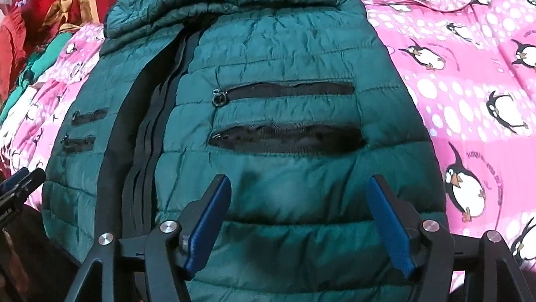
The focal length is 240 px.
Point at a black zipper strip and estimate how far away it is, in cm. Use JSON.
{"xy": [255, 90], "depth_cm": 19.2}
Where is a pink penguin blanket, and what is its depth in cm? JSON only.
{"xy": [484, 97], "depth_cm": 18.7}
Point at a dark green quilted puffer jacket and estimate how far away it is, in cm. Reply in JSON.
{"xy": [298, 265], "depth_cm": 11.7}
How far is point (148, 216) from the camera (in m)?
0.144
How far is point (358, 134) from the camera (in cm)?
15.3
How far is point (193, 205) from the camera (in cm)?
8.7
